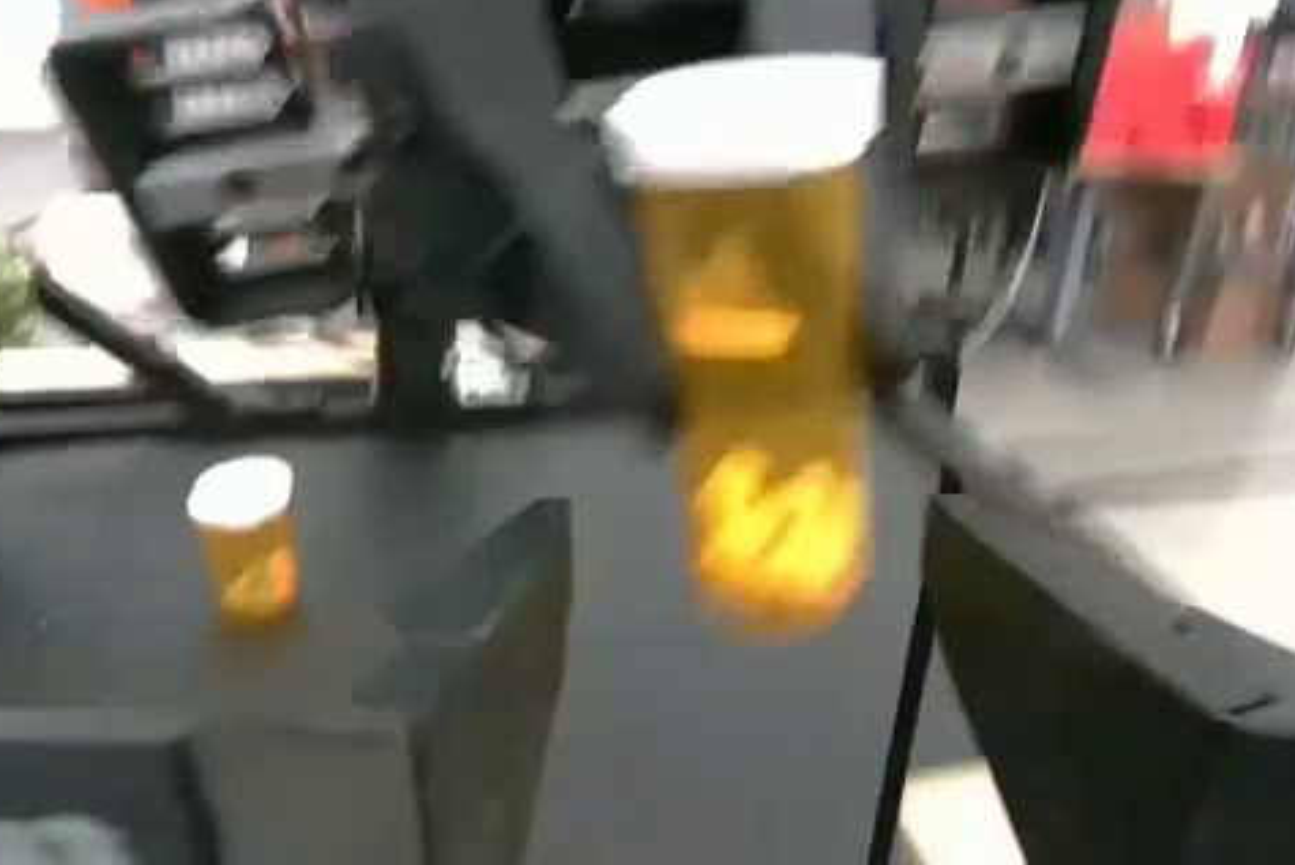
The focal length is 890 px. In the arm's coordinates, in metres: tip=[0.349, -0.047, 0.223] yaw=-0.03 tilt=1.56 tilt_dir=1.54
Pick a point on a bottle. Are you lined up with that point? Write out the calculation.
Bottle: pixel (745, 347)
Going straight down, the gripper lands at: (746, 528)
Offset right in the image ≈ -0.003 m
Offset up in the image ≈ -0.011 m (as if seen from straight overhead; perspective puts the point's pixel above the landing spot)
Image right, in the arm's axes = (cos(yaw), sin(yaw)) = (cos(-0.03), sin(-0.03)) = (1.000, -0.030)
Image up, in the arm's axes = (-sin(yaw), cos(yaw)) = (0.030, 1.000)
Move = offset right * image right + offset up * image up = -0.003 * (1.000, -0.030) + (-0.011) * (0.030, 1.000) = (-0.003, -0.011) m
New position = tip + move = (0.349, -0.047) + (-0.003, -0.011) = (0.346, -0.058) m
Distance to move = sqrt((-0.003)^2 + (-0.011)^2) = 0.011 m
Lined up (within 0.02 m)? 0.011 < 0.02, so yes
